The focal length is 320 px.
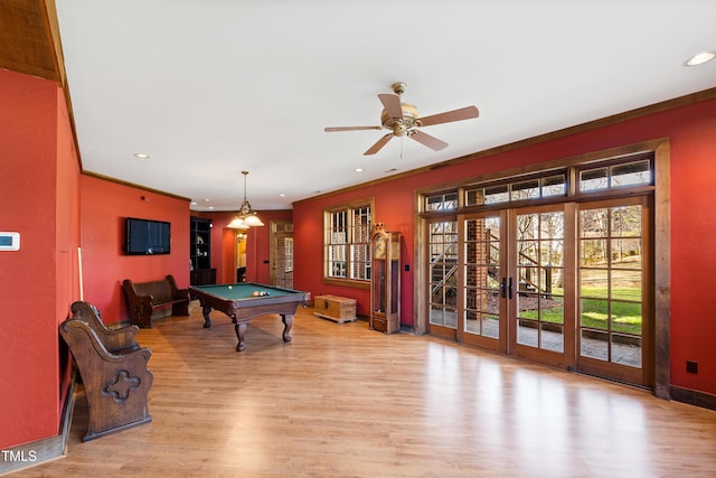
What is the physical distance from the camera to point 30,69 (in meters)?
2.10

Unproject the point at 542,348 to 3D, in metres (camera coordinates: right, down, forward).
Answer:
(2.25, 1.34, 3.94)

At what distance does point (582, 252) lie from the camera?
3688 mm

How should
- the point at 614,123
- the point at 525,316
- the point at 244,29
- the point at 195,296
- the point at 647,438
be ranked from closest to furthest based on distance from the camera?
the point at 244,29
the point at 647,438
the point at 614,123
the point at 525,316
the point at 195,296

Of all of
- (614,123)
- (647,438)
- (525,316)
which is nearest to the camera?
(647,438)

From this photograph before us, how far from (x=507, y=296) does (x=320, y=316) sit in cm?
387

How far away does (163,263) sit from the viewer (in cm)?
698

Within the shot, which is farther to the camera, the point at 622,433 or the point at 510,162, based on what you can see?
the point at 510,162

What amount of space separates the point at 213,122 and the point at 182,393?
275 centimetres

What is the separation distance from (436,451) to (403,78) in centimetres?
276

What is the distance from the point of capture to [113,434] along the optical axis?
2.52m

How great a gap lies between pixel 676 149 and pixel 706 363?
1926mm

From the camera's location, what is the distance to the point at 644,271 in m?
3.25

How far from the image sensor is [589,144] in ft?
11.5

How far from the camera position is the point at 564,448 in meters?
2.31

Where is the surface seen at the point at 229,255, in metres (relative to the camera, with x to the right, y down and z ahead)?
(-4.33, 0.57, 10.91)

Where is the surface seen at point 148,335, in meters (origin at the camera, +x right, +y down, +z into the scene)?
(-3.47, 1.59, 5.34)

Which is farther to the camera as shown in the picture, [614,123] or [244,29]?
[614,123]

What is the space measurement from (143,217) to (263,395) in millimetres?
5135

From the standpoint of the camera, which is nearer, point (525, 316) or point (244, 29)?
point (244, 29)

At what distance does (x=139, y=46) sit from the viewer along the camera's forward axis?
2.08m

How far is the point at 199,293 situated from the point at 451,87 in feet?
16.4

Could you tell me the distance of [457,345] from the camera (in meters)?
4.78
